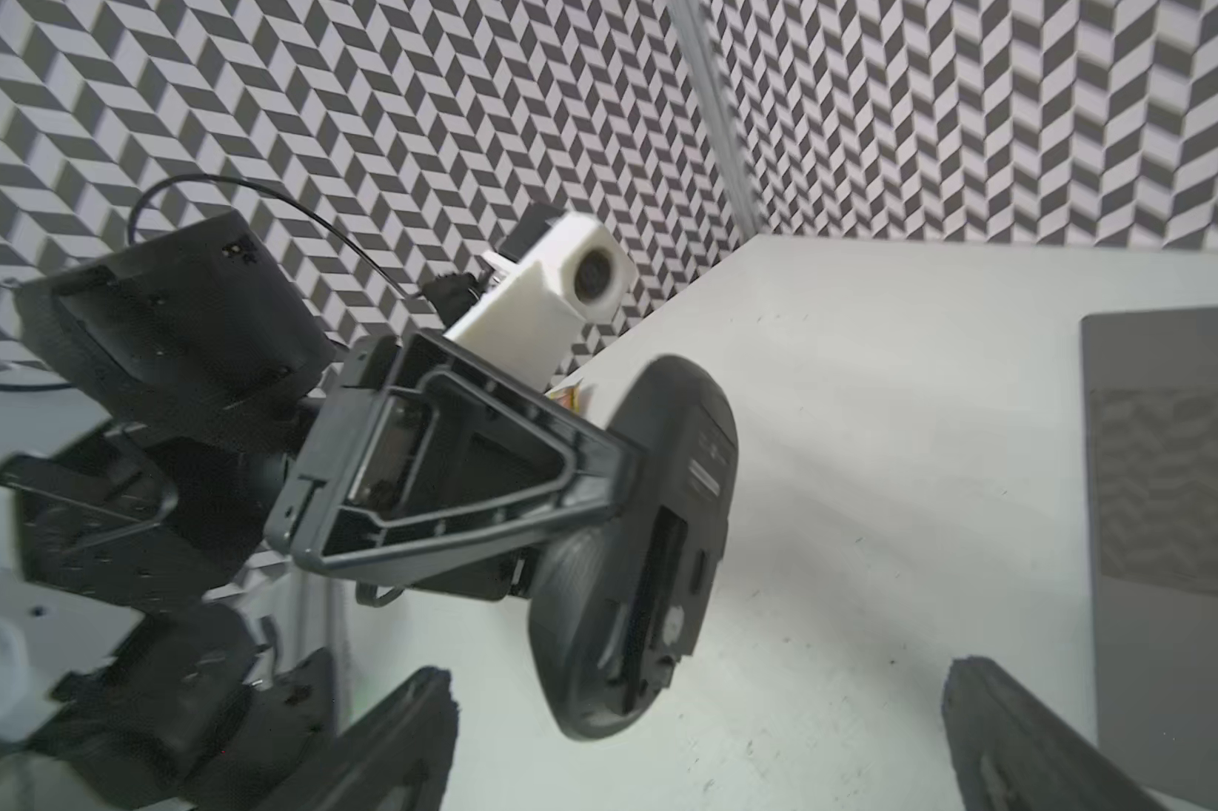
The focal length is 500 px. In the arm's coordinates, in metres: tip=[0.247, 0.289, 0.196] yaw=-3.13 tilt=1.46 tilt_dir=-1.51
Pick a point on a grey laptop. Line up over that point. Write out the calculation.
Grey laptop: pixel (1210, 508)
Spot straight below the gripper: below the picture
Error right in the picture ≈ 0.215 m
Error up in the picture ≈ 0.118 m
Picture right, in the arm's axes = (cos(yaw), sin(yaw)) = (cos(-3.13), sin(-3.13)) = (-1.000, -0.012)
Picture up, in the arm's axes = (-sin(yaw), cos(yaw)) = (0.012, -1.000)
Move = error right * picture right + error up * picture up = 0.215 * (-1.000, -0.012) + 0.118 * (0.012, -1.000) = (-0.214, -0.121) m
Goal = tip + move = (0.247, 0.289) + (-0.214, -0.121) = (0.033, 0.168) m
Distance to move = sqrt((-0.214)^2 + (-0.121)^2) = 0.246 m
Lined up before moving (within 0.02 m)? 0.246 >= 0.02, so no
